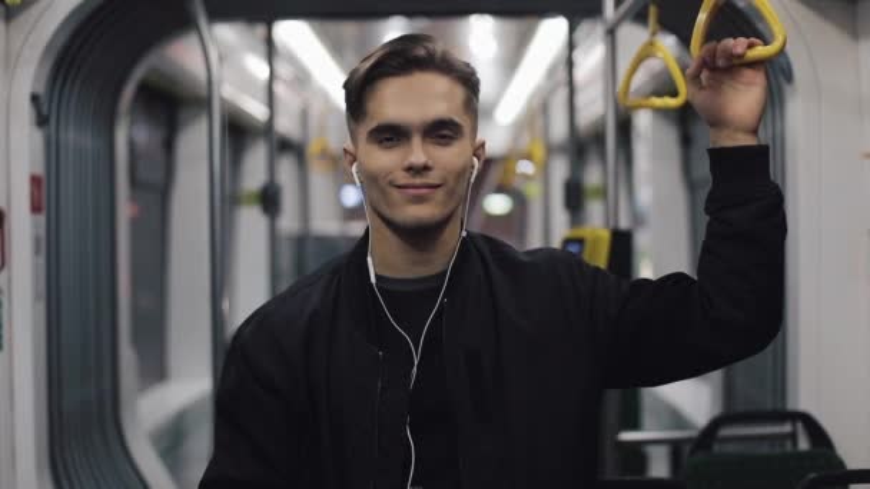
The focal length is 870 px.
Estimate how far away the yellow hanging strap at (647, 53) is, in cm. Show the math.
Endpoints: (652, 3), (652, 108)
True size ≈ 23.2 cm
Size in pixels = 108 - 3 = 105 px
Distance from the camera = focal length × true size / size in pixels = 870 × 23.2 / 105 = 192.2 cm
